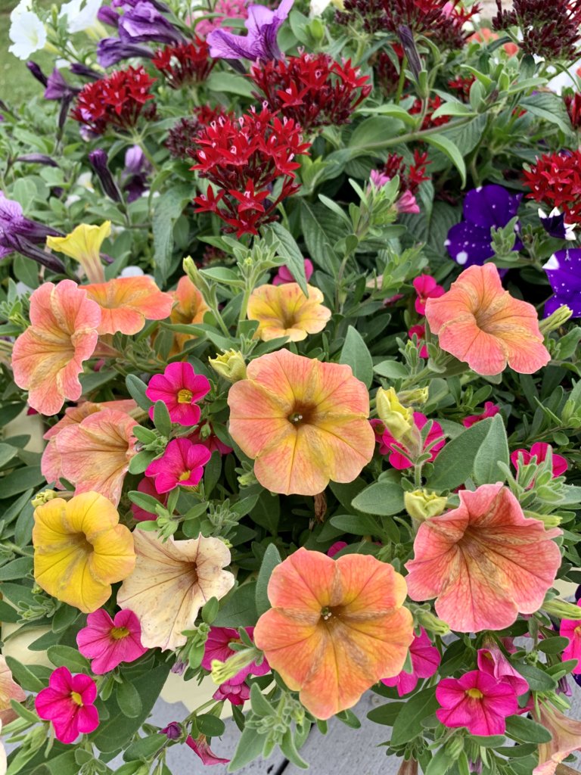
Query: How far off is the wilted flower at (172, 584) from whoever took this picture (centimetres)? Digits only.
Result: 39.3
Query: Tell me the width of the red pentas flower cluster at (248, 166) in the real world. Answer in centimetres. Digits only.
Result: 5.8
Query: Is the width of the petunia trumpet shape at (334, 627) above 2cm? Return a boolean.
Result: true
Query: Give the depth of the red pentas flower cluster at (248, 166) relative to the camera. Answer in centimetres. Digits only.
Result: 42.3
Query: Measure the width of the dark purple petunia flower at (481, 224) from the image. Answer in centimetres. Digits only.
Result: 5.0
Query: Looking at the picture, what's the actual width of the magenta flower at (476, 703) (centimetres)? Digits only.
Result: 3.2
